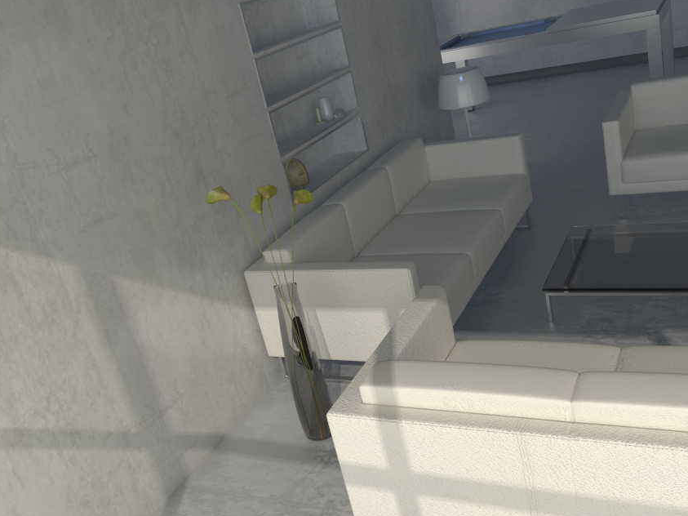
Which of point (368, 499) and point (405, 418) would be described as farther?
point (368, 499)

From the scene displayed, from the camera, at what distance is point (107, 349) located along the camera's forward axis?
254 centimetres

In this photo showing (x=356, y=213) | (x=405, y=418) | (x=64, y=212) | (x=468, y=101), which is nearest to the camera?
(x=405, y=418)

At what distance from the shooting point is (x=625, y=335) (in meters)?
3.13

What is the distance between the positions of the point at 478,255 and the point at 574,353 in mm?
1147

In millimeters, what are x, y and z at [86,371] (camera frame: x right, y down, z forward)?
(-882, 386, 2457)

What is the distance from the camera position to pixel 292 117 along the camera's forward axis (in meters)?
4.03

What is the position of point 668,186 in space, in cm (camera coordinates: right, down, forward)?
(181, -40, 408)

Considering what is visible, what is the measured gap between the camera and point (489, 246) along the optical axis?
3.63 meters

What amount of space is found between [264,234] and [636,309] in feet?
5.70

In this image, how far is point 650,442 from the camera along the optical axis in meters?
1.61

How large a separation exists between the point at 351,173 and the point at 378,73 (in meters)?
0.76

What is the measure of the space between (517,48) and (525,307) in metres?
3.54

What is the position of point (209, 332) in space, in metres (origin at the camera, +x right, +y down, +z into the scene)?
(-0.57, 0.31, 3.03)

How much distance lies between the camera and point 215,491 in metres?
2.76

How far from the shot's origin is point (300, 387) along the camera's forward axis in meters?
2.81

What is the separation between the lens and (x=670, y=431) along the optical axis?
1633 mm

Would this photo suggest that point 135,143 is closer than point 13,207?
No

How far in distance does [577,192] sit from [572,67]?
13.9 ft

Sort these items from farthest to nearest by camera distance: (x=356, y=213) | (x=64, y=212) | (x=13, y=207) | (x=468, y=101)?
(x=468, y=101) > (x=356, y=213) > (x=64, y=212) > (x=13, y=207)

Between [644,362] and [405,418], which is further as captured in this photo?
[644,362]

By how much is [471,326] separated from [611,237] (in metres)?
0.85

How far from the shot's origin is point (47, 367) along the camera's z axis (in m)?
2.32
